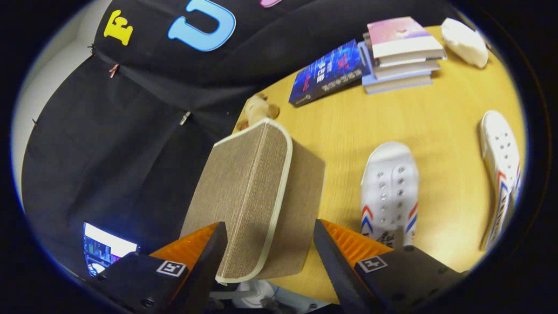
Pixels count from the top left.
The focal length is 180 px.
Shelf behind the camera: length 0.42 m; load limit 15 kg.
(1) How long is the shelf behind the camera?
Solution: 0.42 m
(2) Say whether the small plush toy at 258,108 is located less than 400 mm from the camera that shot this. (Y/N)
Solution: N
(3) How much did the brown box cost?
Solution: The photo can't tell me what the box cost.
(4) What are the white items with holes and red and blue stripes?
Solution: Shoes
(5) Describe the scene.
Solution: A gripper with black and orange fingers reaches toward a yellowish wooden table holding a brown fabric-like box, books and white footwear. Behind it is a black curtain or backdrop with colorful letters above, and a lit screen is visible at the lower left.
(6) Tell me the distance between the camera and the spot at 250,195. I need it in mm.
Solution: 213
